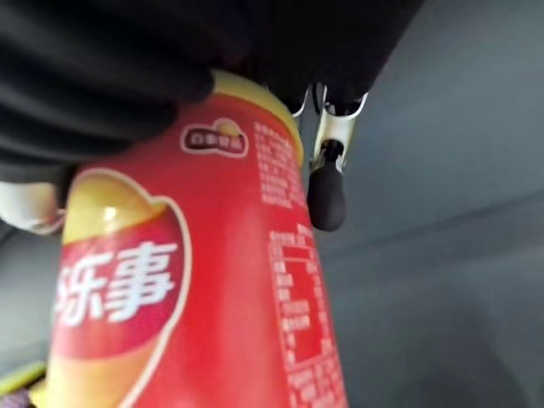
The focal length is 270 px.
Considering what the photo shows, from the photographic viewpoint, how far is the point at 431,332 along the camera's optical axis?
227 mm

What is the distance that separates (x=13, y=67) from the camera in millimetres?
41

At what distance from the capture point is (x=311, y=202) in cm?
11.1

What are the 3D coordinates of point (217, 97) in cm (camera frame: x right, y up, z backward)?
(-1.0, 2.9, -6.5)

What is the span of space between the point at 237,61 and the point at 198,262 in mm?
49

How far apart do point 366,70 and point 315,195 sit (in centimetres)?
4.8

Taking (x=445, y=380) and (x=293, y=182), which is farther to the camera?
(x=445, y=380)

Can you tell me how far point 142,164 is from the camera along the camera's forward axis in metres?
0.058

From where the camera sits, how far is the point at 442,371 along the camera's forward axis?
221 mm

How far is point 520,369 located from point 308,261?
0.806 ft

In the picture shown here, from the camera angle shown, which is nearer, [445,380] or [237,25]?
[237,25]

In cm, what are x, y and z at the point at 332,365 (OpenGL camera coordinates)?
(1.7, -3.5, -6.3)

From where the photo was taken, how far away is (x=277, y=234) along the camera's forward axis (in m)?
0.062

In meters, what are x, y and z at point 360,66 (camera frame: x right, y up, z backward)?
(0.028, 0.041, -0.074)

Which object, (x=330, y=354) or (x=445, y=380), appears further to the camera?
(x=445, y=380)

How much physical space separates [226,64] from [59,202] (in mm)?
58

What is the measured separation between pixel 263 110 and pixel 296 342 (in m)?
0.057

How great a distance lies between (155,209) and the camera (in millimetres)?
55

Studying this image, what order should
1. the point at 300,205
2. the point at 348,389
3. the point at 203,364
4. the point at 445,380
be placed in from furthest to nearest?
1. the point at 348,389
2. the point at 445,380
3. the point at 300,205
4. the point at 203,364

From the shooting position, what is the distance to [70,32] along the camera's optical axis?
4.0cm

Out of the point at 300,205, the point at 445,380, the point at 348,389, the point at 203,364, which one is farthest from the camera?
the point at 348,389

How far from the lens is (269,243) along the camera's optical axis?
2.33 inches
